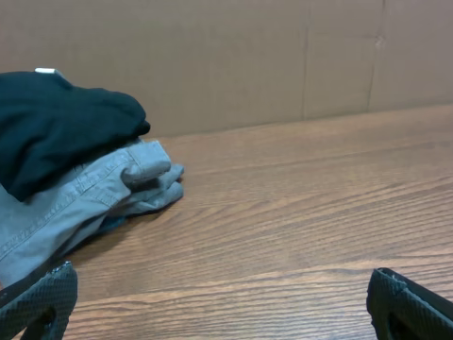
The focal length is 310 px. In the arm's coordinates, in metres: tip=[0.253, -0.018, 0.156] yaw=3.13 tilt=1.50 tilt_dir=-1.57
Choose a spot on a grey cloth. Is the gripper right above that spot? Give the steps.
Grey cloth: pixel (21, 231)
Where the gripper would land: below the image
Gap right in the image ~ -0.211 m
Gap up in the image ~ 0.165 m
Image right, in the arm's axes = (cos(yaw), sin(yaw)) = (cos(3.13), sin(3.13)) = (-1.000, 0.012)
Image up, in the arm's axes = (-sin(yaw), cos(yaw)) = (-0.012, -1.000)
Move = gap right * image right + gap up * image up = -0.211 * (-1.000, 0.012) + 0.165 * (-0.012, -1.000) = (0.209, -0.168) m
New position = tip + move = (0.253, -0.018) + (0.209, -0.168) = (0.462, -0.186) m
Length of the move = sqrt(0.209**2 + (-0.168)**2) = 0.268 m
Lined up (within 0.02 m)? 0.268 >= 0.02, so no
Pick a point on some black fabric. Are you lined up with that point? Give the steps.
Black fabric: pixel (36, 124)
Where the gripper would land: below the image
Gap right in the image ~ -0.182 m
Gap up in the image ~ 0.208 m
Image right, in the arm's axes = (cos(yaw), sin(yaw)) = (cos(3.13), sin(3.13)) = (-1.000, 0.012)
Image up, in the arm's axes = (-sin(yaw), cos(yaw)) = (-0.012, -1.000)
Move = gap right * image right + gap up * image up = -0.182 * (-1.000, 0.012) + 0.208 * (-0.012, -1.000) = (0.180, -0.210) m
New position = tip + move = (0.253, -0.018) + (0.180, -0.210) = (0.433, -0.228) m
Length of the move = sqrt(0.180**2 + (-0.210)**2) = 0.277 m
Lined up (within 0.02 m)? 0.277 >= 0.02, so no
